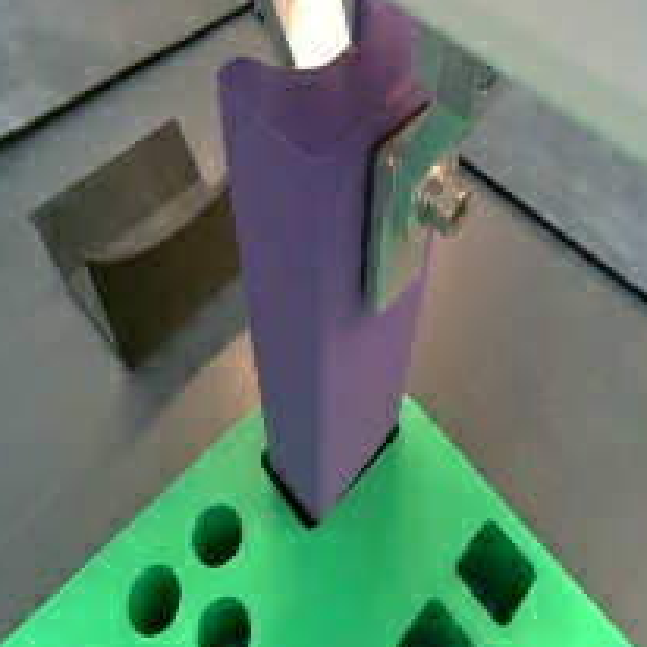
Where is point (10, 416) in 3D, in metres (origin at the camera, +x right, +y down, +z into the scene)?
(-0.192, 0.043, 0.299)

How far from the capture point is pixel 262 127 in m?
0.114

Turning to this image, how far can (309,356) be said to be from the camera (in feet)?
0.504

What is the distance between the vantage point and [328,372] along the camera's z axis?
0.517 feet

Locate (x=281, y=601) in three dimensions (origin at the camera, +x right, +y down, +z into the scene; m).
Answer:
(-0.018, 0.089, 0.207)

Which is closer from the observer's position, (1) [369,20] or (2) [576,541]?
(1) [369,20]

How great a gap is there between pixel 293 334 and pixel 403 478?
103 mm

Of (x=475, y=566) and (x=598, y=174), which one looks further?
(x=598, y=174)

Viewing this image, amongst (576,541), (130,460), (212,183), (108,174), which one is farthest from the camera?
(212,183)

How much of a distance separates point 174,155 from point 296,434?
0.256m

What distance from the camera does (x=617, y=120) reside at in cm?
6.1

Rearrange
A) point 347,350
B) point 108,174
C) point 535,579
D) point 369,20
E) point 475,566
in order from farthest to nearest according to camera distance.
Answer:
point 108,174, point 475,566, point 535,579, point 347,350, point 369,20

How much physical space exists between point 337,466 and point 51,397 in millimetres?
202

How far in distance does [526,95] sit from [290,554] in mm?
330

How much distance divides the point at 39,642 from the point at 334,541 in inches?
4.85

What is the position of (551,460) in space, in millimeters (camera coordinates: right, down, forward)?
(135, 61, 288)

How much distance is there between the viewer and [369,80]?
120 mm

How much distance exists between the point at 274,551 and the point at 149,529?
0.182ft

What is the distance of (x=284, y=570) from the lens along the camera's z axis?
0.215 meters

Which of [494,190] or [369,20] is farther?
[494,190]

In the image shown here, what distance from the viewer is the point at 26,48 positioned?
428 millimetres

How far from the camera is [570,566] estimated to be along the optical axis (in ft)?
0.845

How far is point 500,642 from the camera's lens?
194 mm
